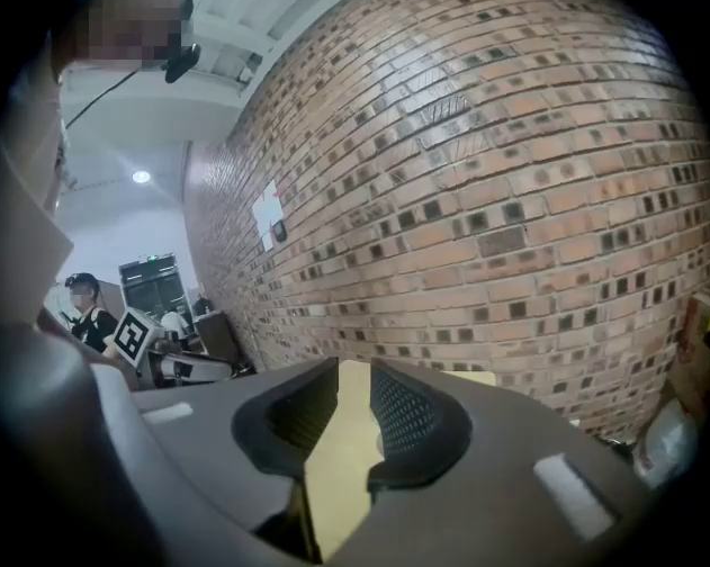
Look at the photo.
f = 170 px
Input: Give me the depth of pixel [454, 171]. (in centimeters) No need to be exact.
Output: approximately 34 cm
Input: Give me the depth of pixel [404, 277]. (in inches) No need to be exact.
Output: approximately 20 in
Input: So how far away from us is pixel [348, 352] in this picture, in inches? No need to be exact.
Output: approximately 30 in
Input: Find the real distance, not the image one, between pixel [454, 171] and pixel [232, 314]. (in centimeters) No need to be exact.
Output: approximately 255 cm
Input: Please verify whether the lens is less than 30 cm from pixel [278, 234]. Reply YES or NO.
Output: NO
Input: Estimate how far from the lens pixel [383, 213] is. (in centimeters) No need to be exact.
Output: approximately 48 cm
